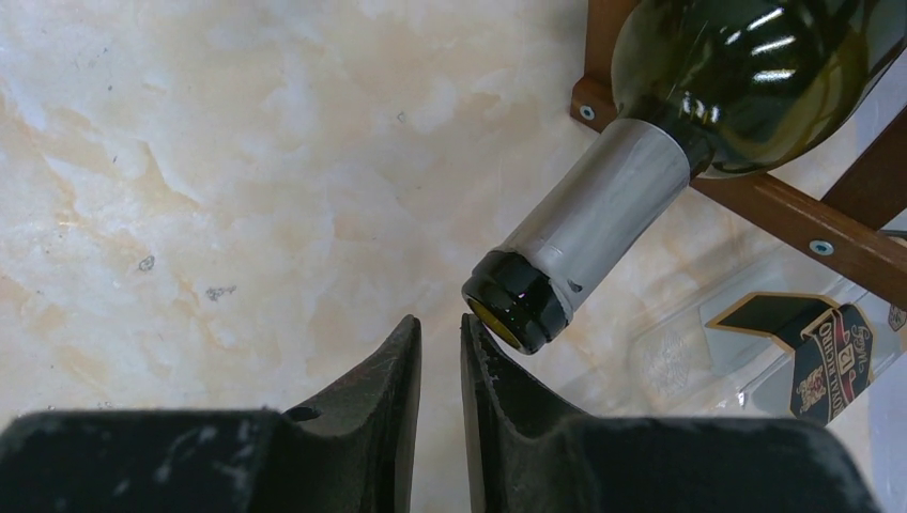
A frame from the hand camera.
required jaw opening for the black cap: 2.8 centimeters
distant one of the bottle located at (744, 75), the dark wooden wine rack: the dark wooden wine rack
Distance (the bottle located at (744, 75), the black cap located at (508, 293)): 8.6 centimeters
